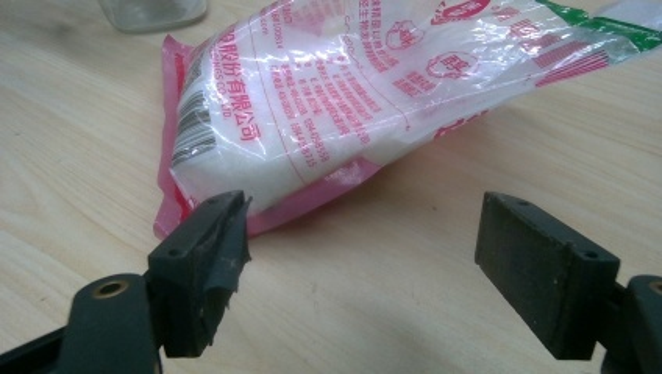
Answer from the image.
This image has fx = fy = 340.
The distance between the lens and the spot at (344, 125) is 12.5 centimeters.
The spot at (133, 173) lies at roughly 17.6 centimeters from the camera.
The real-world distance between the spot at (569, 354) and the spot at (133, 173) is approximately 19.0 centimeters.
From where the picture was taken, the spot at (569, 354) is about 6.8 centimeters away.
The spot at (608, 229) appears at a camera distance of 15.7 centimeters.
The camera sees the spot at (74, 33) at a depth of 25.4 centimeters.
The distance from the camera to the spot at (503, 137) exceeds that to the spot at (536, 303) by 11.8 centimeters.
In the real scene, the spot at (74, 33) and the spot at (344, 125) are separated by 25.5 centimeters, point to point.
